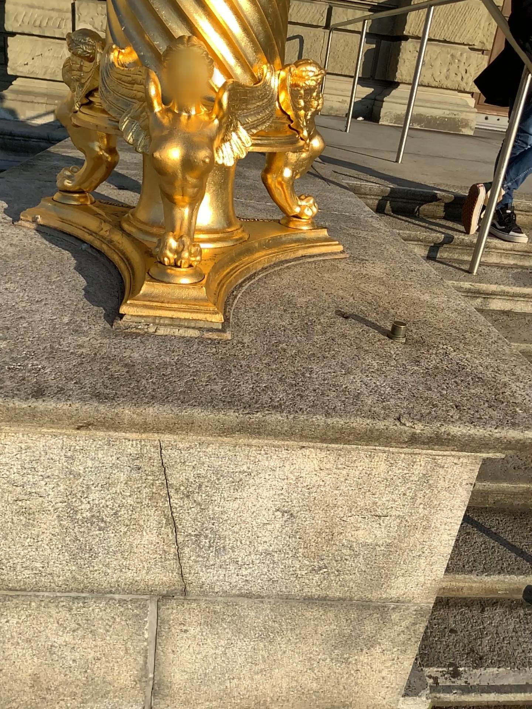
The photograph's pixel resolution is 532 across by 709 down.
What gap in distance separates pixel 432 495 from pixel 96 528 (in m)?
0.66

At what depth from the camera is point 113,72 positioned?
1238 millimetres

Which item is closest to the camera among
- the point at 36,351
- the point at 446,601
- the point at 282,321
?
the point at 36,351

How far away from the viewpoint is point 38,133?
2.43 m

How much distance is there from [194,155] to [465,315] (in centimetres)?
75

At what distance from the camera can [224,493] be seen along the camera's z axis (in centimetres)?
113

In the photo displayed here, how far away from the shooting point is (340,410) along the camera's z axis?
94 centimetres

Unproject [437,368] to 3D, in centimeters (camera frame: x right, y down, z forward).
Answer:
(33, 4, 112)

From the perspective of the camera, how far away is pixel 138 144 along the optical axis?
1.22 metres

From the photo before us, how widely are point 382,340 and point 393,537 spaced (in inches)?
15.9

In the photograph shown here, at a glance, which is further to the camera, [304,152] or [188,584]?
[304,152]

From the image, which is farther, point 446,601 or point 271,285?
point 446,601

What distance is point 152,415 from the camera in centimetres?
89

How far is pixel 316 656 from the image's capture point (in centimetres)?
136

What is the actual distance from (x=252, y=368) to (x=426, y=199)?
2505mm

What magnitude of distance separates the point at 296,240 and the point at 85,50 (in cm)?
69

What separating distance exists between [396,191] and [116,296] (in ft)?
7.71

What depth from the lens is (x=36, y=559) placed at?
1169 mm

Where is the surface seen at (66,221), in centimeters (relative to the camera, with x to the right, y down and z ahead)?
(-52, -33, 155)

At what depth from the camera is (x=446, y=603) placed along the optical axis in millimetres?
1893

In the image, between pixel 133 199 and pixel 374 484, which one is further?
pixel 133 199

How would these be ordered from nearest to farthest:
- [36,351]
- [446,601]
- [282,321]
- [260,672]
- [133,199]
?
[36,351] → [282,321] → [260,672] → [133,199] → [446,601]

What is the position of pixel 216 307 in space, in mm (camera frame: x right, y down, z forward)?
(-96, -77, 1153)
